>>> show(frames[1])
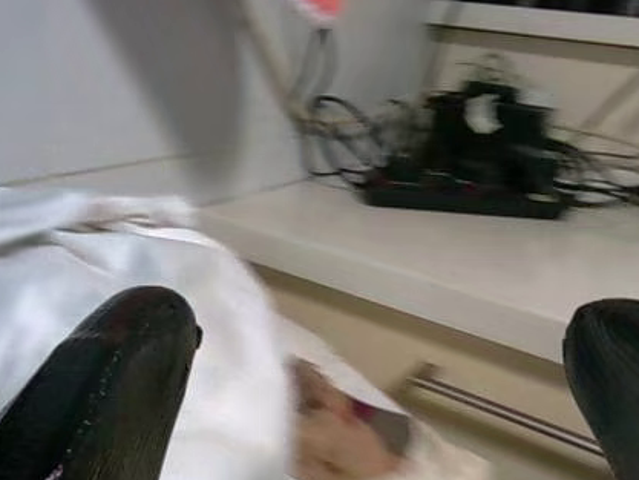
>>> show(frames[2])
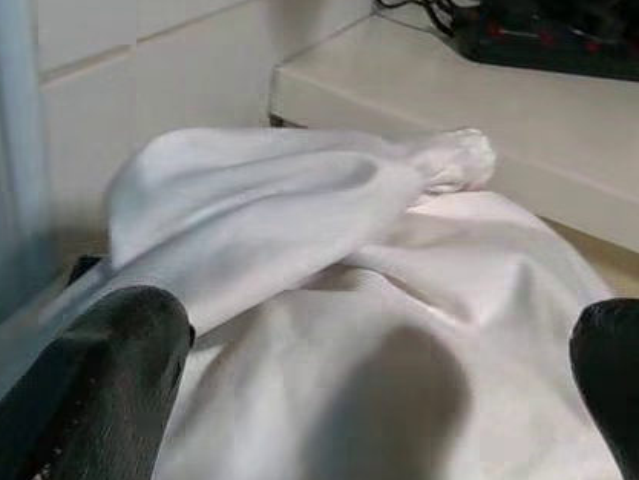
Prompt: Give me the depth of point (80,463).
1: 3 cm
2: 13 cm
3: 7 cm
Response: 3: 7 cm

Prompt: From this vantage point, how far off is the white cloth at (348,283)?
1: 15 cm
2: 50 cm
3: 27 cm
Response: 1: 15 cm

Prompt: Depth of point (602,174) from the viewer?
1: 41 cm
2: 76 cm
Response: 1: 41 cm

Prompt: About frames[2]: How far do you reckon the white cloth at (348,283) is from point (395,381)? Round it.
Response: 3 cm

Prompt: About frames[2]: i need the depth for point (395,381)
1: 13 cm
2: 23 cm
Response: 1: 13 cm

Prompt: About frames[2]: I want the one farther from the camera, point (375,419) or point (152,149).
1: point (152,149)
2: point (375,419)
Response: 1: point (152,149)

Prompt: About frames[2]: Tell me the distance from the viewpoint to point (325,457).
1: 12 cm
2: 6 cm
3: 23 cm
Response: 1: 12 cm

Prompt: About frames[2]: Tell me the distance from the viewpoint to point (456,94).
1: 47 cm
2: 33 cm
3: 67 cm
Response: 1: 47 cm

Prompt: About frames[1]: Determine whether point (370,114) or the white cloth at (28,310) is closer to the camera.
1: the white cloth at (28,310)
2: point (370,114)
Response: 1: the white cloth at (28,310)

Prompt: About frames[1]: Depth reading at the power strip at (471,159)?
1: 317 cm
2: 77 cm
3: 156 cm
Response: 2: 77 cm

